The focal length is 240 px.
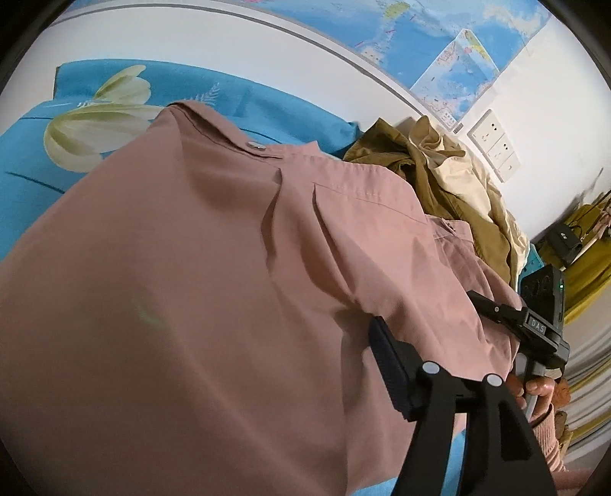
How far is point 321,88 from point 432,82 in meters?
0.195

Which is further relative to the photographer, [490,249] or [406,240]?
[490,249]

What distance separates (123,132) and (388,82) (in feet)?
1.207

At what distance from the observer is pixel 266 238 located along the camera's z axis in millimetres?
119

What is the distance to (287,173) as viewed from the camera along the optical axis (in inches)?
6.15

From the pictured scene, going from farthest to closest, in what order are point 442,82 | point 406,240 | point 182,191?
1. point 442,82
2. point 406,240
3. point 182,191

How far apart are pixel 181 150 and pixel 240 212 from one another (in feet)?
0.188

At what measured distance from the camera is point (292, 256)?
0.393ft

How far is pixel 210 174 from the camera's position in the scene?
12.1 centimetres

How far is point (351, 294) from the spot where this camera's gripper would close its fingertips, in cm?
3.3

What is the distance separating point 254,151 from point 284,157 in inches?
1.05

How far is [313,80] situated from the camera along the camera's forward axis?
271 mm

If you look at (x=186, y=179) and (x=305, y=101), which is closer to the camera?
(x=186, y=179)

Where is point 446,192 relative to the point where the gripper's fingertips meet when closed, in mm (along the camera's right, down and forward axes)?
(200, -134, 149)

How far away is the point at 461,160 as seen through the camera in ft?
0.857

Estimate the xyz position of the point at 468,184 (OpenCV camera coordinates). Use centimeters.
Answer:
(24.2, -11.7, 27.3)

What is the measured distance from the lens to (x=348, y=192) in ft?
0.575

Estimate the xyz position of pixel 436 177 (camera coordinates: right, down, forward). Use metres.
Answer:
(0.178, -0.116, 0.270)

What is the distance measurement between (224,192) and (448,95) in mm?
432

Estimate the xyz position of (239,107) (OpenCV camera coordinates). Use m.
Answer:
(-0.093, -0.221, 0.272)

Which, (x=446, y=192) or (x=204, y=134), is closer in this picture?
(x=204, y=134)

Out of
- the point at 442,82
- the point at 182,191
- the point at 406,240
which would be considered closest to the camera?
the point at 182,191

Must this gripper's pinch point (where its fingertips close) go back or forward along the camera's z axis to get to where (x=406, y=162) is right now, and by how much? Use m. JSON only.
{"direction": "forward", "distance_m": 0.139}

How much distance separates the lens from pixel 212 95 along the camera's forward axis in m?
0.250

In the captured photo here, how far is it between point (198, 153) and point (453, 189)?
12.35 inches

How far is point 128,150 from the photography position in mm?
92

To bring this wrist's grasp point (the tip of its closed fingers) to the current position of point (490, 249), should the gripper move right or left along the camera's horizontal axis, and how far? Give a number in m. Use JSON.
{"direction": "right", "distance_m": 0.300}
